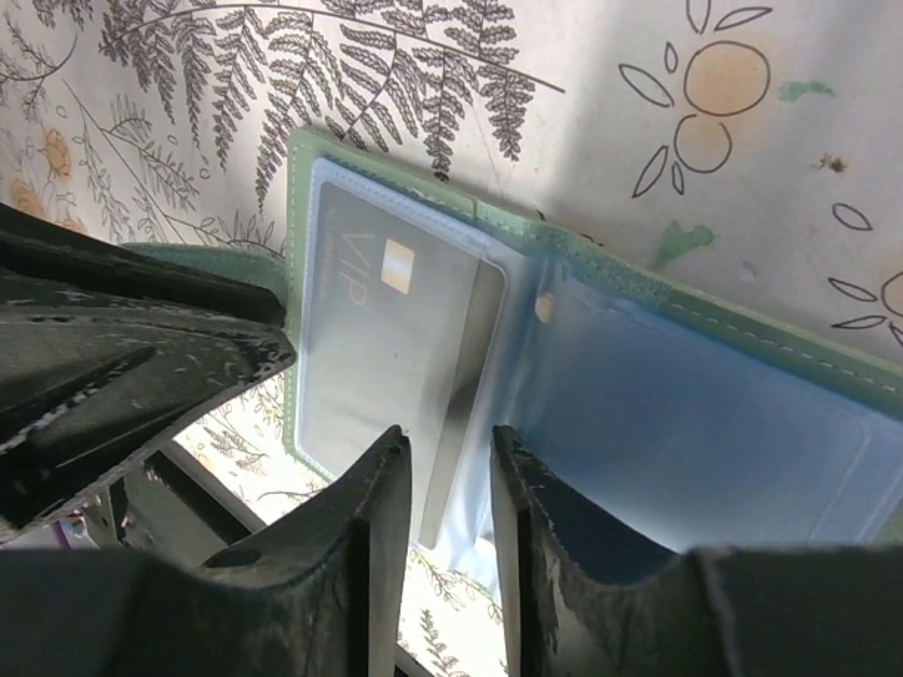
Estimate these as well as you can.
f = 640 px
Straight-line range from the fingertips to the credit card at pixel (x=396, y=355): 1.0 inches.
